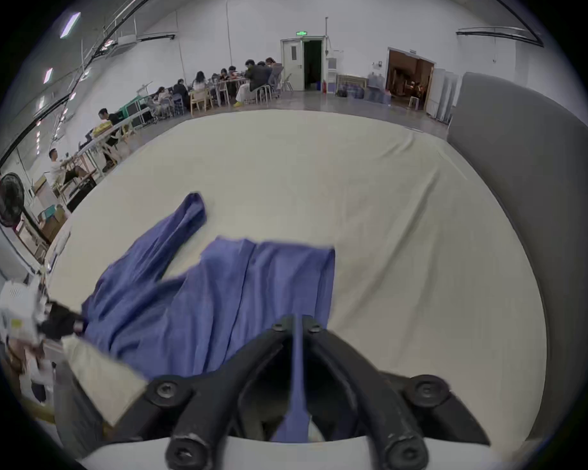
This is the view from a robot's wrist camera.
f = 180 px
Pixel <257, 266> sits 11 inches from the camera.
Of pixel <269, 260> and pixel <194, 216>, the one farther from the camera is pixel <194, 216>.
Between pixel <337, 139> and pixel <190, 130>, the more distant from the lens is pixel <190, 130>.
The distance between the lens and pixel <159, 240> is 11 inches.
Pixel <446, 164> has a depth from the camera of 21 inches.
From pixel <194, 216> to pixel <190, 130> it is 37 inches.
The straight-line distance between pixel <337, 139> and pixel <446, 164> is 18 inches.
